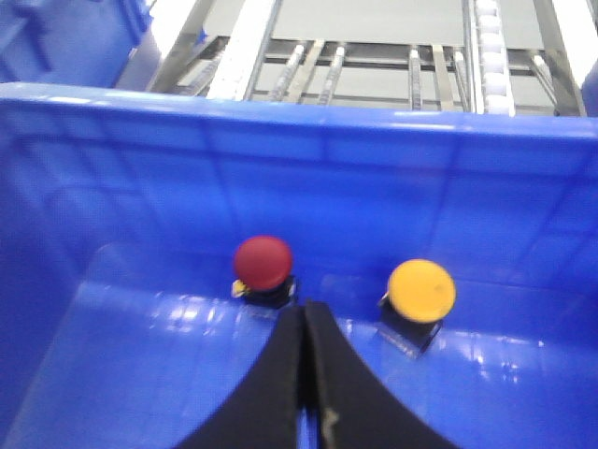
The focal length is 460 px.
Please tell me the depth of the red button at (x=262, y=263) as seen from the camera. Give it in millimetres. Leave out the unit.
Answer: 283
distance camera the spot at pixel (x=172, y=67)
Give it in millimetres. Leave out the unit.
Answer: 523
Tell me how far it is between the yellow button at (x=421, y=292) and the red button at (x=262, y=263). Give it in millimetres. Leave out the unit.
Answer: 97
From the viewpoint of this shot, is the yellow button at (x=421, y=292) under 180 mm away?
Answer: Nope
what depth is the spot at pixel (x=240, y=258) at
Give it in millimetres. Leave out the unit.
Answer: 286
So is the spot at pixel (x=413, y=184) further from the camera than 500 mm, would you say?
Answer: Nope
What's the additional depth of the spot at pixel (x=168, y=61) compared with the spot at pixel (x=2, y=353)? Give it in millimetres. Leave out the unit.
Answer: 234
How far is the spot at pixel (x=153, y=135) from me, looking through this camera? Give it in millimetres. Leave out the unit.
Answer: 262
